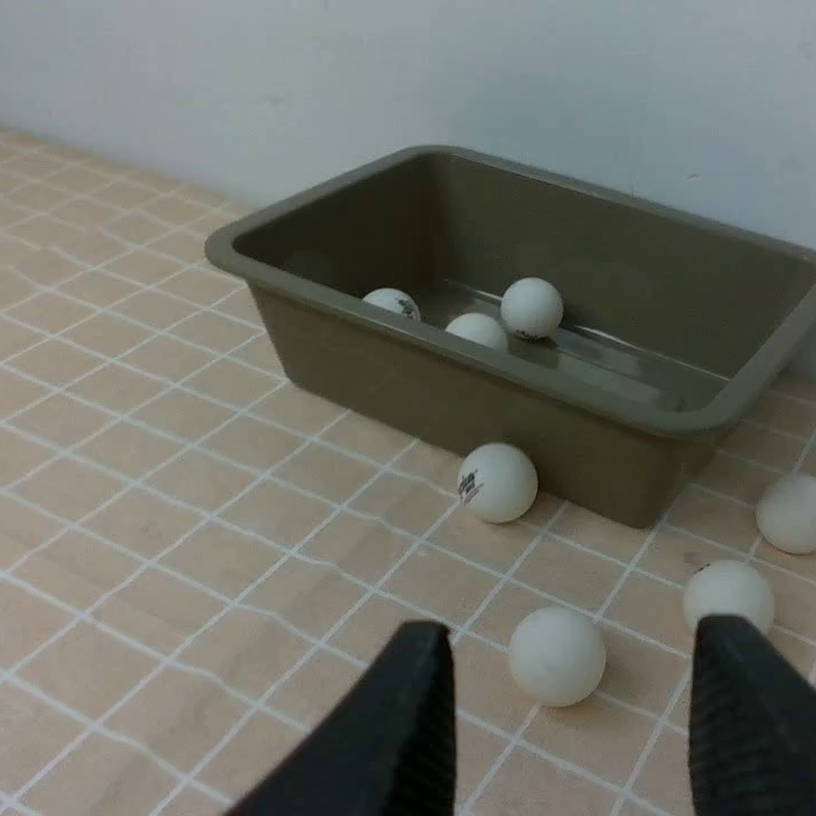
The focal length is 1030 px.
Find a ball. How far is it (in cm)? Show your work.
Position in the image: (558, 647)
Endpoints: (512, 634), (600, 678)
Size in pixels = √((600 - 512)² + (678 - 634)²) = 98 px
Physical size ≈ 4.0 cm
Depth = focal length × physical size / size in pixels = 1030 × 4.0 / 98 = 42.0 cm
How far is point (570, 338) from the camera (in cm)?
67.6
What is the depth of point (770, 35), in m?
0.576
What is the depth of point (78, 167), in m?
0.839
